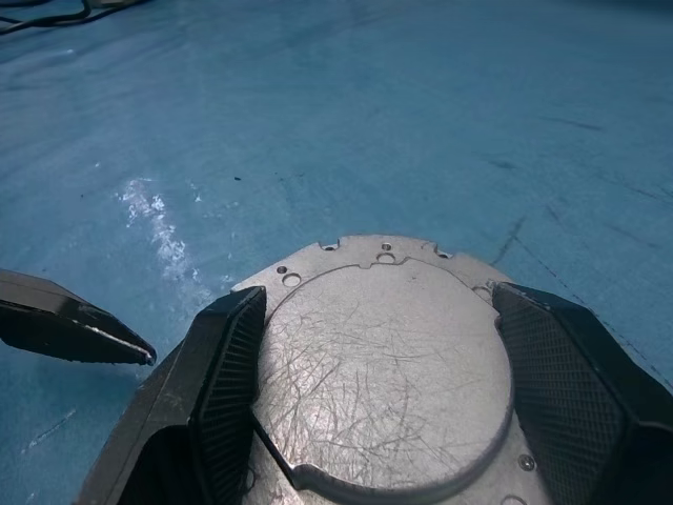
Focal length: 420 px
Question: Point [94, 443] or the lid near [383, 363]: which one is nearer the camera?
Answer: The lid near [383, 363].

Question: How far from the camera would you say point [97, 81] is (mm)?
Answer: 387mm.

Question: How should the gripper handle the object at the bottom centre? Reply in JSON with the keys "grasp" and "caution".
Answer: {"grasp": "close the jaws evenly on opposite sides of the round metal part", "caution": "the metal face is smooth, so make sure the grip is firm before lifting"}

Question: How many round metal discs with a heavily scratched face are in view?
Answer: Just one.

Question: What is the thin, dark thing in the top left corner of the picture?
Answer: It looks like a black cable lying on the blue surface.

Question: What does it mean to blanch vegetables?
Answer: Boil them briefly, then cool them in ice water.

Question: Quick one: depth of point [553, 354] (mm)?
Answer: 77mm.

